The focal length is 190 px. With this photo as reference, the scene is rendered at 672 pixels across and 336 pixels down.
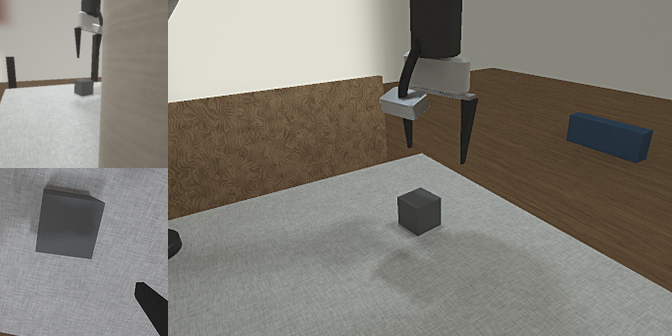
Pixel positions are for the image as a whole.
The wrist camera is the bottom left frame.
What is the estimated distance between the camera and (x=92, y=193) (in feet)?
0.73

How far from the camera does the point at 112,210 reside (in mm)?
235

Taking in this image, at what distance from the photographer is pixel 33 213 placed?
21.8 centimetres

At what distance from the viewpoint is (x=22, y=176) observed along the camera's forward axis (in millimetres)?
199

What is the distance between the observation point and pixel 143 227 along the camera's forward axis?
0.827 feet

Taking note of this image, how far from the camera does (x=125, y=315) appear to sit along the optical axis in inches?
11.86

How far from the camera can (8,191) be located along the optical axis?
20.2cm

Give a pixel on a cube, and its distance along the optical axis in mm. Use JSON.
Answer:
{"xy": [68, 224], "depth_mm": 175}
